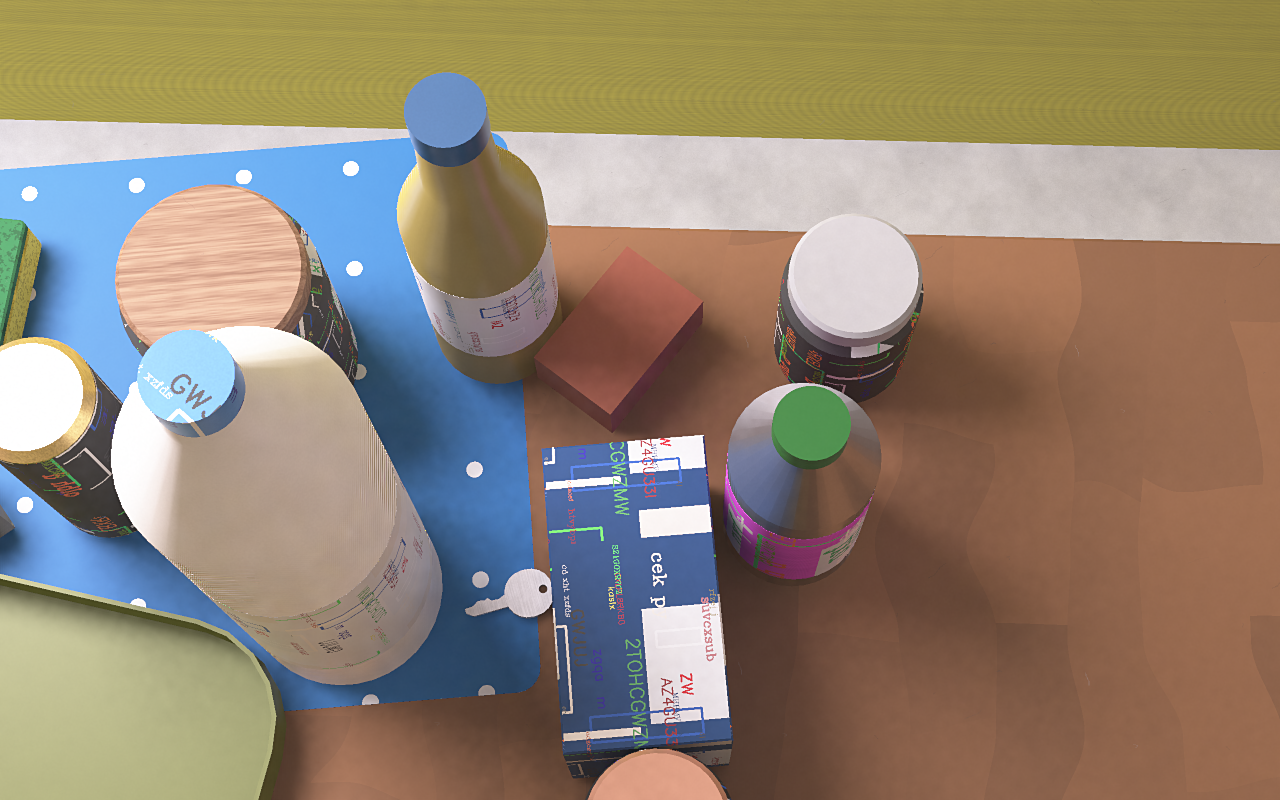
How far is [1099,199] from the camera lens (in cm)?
167.0

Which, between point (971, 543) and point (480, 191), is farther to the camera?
point (971, 543)

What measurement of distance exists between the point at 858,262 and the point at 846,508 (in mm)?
113

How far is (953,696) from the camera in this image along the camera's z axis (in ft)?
2.940

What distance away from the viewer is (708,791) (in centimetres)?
78.3

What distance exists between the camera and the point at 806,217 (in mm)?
1670

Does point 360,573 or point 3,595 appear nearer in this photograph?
point 360,573

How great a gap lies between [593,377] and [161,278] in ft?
0.651

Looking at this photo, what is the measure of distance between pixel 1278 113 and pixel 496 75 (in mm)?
625

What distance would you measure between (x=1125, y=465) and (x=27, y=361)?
1.589ft

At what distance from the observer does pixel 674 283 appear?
92.5 cm

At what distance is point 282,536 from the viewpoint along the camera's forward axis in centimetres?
67.3

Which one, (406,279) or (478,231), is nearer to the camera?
(478,231)

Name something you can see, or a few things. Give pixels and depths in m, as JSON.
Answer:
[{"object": "key", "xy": [519, 596], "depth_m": 0.910}, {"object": "bottle", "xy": [799, 482], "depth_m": 0.794}]

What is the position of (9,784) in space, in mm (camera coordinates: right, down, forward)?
(-277, 169, 889)

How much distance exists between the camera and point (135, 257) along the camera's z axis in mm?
831

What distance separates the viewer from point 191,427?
0.619 m

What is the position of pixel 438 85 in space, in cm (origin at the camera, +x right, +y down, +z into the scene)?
(-7.3, -11.4, 73.4)
